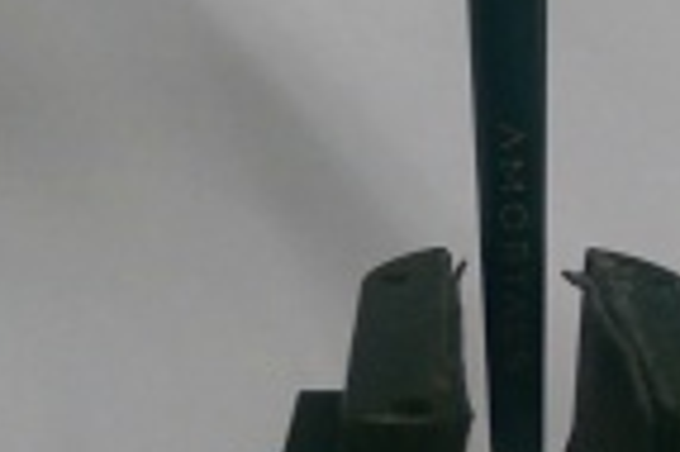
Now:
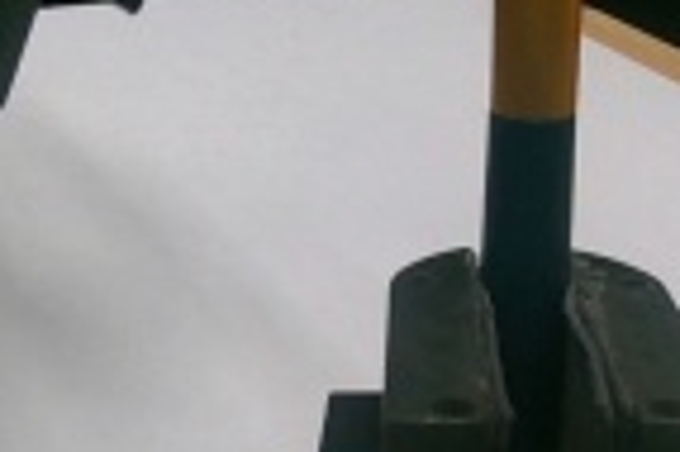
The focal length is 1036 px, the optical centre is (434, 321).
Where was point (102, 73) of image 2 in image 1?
out of view
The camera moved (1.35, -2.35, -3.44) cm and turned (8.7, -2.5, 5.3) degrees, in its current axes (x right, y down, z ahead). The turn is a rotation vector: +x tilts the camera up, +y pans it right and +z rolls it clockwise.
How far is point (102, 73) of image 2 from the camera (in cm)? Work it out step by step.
Match in image 1: out of view, so can't triangulate
Depth by eye: about 40.2 cm
